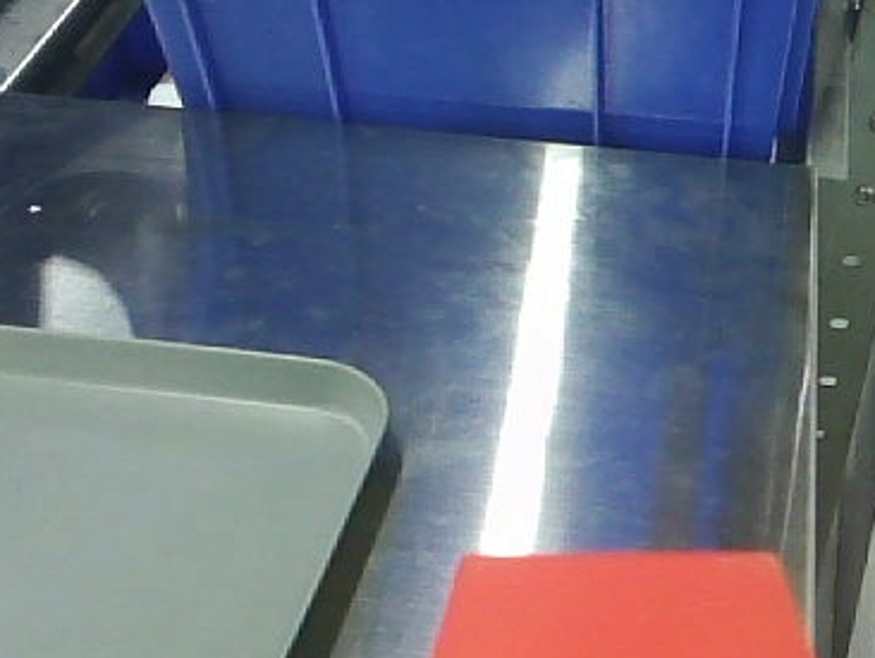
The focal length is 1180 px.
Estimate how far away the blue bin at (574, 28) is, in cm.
57.3
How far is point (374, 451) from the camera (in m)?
0.39
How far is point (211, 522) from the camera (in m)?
0.38
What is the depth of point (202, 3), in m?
0.57
